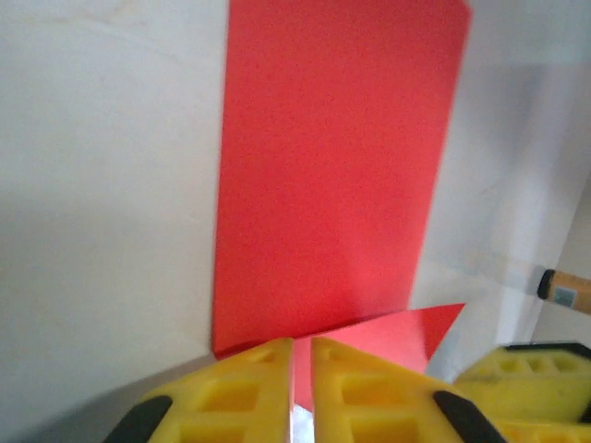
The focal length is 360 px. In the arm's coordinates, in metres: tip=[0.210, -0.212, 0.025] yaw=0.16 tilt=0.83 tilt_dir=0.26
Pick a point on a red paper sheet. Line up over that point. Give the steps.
Red paper sheet: pixel (339, 87)
Going straight down, the gripper lands at: (269, 334)
Error right in the image ≈ 0.027 m
Error up in the image ≈ 0.065 m
Image right, in the arm's axes = (cos(yaw), sin(yaw)) = (cos(0.16), sin(0.16)) = (0.987, 0.159)
Image up, in the arm's axes = (-sin(yaw), cos(yaw)) = (-0.159, 0.987)
Move = error right × image right + error up × image up = 0.027 × (0.987, 0.159) + 0.065 × (-0.159, 0.987) = (0.016, 0.068) m
Target = tip + move = (0.210, -0.212) + (0.016, 0.068) = (0.226, -0.144) m
Distance to move = √(0.016² + 0.068²) = 0.070 m
Lined up to begin with (within 0.02 m)? 0.070 ≥ 0.02, so no
